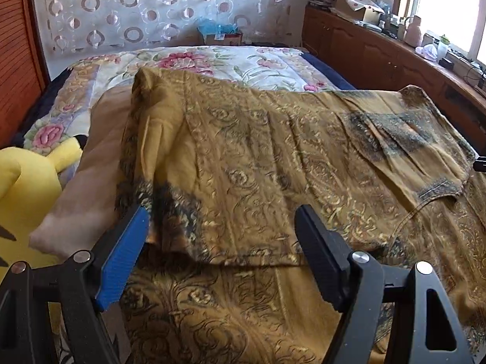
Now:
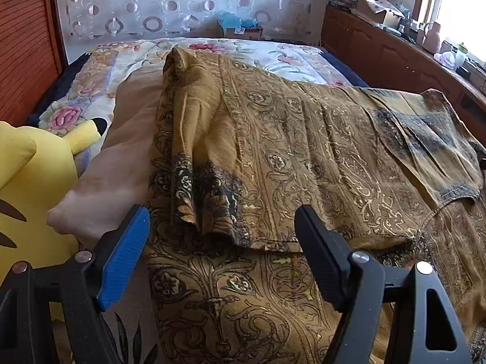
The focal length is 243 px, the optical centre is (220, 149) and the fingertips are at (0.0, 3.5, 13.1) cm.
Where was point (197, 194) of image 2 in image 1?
[158, 214]
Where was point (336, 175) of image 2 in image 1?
[302, 185]
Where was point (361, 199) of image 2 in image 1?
[329, 208]
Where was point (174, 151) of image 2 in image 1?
[136, 175]
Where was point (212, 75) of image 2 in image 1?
[175, 94]
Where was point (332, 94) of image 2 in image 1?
[302, 101]
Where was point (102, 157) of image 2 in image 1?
[75, 181]
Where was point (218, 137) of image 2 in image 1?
[178, 158]
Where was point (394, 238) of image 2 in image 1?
[364, 246]
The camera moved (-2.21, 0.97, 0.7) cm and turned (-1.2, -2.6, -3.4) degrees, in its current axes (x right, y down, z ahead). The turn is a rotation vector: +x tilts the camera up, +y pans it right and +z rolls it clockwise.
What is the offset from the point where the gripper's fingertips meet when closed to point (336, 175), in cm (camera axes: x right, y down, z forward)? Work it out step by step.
Match in image 1: (302, 185)
Lens distortion: too large to triangulate
Estimated depth ≈ 20.1 cm
Right of the camera ≈ 10.5 cm
Down from the camera ≈ 2.4 cm
Offset = (right, down, depth) − fingertips = (10.5, 2.4, 20.1) − (0.0, 3.5, 13.1) = (10.5, -1.1, 7.0) cm
Is that point where the fingertips would close? no
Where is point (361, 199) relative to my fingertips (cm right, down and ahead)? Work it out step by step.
Match in image 1: (329, 208)
Lens distortion: too large to triangulate
Estimated depth ≈ 17.8 cm
Right of the camera ≈ 12.0 cm
Down from the camera ≈ 4.3 cm
Offset = (right, down, depth) − fingertips = (12.0, 4.3, 17.8) − (0.0, 3.5, 13.1) = (12.0, 0.8, 4.7) cm
Is that point where the fingertips would close? no
